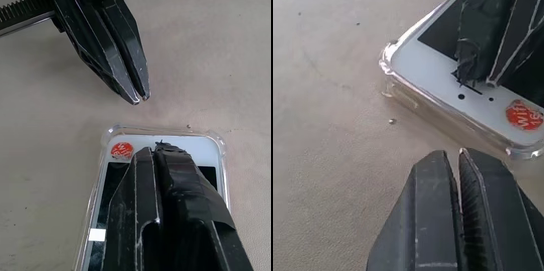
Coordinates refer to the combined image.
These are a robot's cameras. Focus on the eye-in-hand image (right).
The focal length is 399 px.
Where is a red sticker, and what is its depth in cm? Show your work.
Pixel: (525, 114)
Edges: (506, 107), (539, 126)
Apparent span = sqrt((539 - 506)^2 + (126 - 107)^2) = 38 px
Physical span ≈ 1.1 cm
Distance = focal length * physical span / apparent span = 399 * 1.1 / 38 = 11.6 cm
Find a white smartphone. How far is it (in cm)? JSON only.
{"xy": [437, 64], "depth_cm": 12.6}
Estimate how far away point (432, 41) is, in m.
0.131
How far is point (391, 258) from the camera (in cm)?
6.5
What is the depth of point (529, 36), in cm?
11.4
